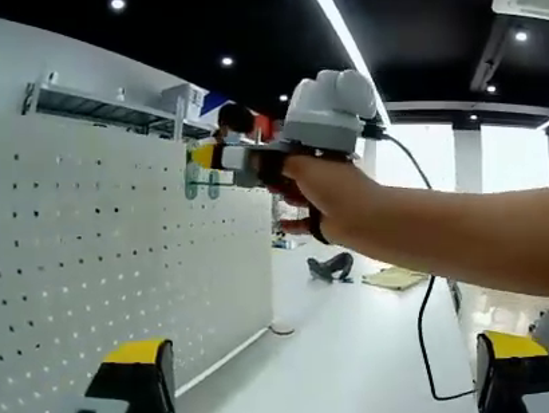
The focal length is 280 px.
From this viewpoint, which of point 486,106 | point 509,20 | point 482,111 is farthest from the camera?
point 482,111

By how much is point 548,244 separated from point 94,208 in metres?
0.404

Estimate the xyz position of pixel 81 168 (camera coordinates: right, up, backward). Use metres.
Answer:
(-0.208, 0.039, -0.247)

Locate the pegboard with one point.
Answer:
(58,268)

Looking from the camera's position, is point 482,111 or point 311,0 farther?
point 482,111

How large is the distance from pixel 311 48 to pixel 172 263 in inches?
141.98

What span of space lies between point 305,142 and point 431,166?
5642 millimetres

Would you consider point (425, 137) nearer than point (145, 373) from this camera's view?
No

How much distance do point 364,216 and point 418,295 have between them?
2.318ft

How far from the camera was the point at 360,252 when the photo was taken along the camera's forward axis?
219 millimetres

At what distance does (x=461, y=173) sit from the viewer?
464.4 centimetres

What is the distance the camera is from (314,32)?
286.6 centimetres

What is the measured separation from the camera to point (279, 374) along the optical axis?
0.421 metres

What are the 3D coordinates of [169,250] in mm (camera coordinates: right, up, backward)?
(-145, -58, -367)

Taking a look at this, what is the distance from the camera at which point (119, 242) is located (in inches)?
11.64

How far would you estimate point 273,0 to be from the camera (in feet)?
7.457

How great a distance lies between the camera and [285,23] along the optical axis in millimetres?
2688

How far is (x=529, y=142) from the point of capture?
390.7cm
